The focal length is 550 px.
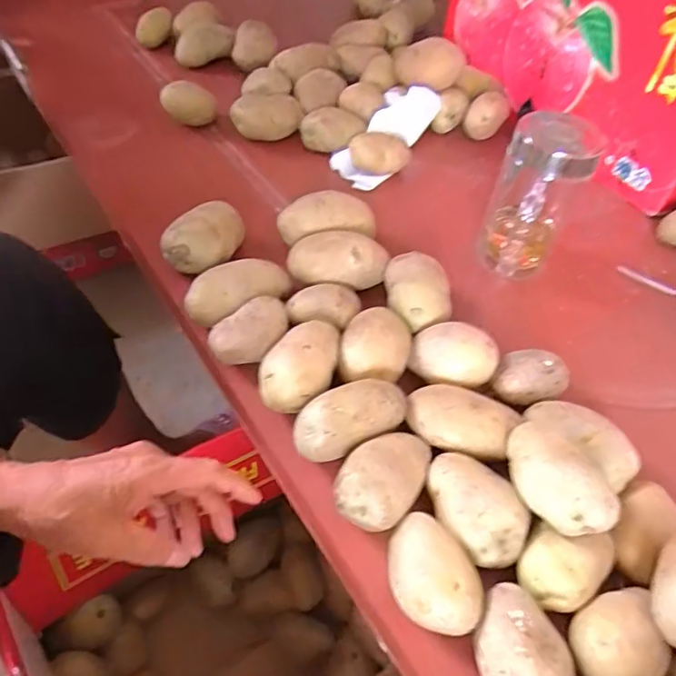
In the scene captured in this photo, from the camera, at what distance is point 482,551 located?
0.342m

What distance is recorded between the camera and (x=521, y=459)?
354mm

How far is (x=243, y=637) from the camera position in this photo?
2.065ft

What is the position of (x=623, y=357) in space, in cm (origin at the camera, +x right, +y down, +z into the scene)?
(26.0, 1.8, 50.0)

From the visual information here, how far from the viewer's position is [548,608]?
0.330 metres

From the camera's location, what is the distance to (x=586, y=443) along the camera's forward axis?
379 millimetres

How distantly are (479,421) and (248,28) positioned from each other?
0.665 m

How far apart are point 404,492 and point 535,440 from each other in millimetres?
93

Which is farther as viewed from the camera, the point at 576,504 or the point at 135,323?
the point at 135,323

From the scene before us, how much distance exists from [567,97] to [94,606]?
2.555ft

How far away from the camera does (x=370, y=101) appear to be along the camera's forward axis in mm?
689

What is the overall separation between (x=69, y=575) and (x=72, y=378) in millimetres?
188

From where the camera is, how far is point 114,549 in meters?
0.324

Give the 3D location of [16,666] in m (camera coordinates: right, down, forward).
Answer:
(-0.234, 0.240, 0.400)

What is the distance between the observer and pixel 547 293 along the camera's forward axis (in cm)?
53.3

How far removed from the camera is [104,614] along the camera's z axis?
560mm

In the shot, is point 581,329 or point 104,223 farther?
point 104,223

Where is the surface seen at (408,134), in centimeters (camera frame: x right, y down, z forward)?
(8.7, -25.0, 67.4)

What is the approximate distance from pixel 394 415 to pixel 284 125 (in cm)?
42.8

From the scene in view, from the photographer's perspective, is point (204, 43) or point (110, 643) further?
point (204, 43)

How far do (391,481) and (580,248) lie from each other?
36.2cm

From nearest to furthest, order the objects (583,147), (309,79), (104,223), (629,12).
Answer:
(583,147)
(629,12)
(309,79)
(104,223)

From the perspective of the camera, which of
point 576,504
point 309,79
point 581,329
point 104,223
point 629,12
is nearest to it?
point 576,504
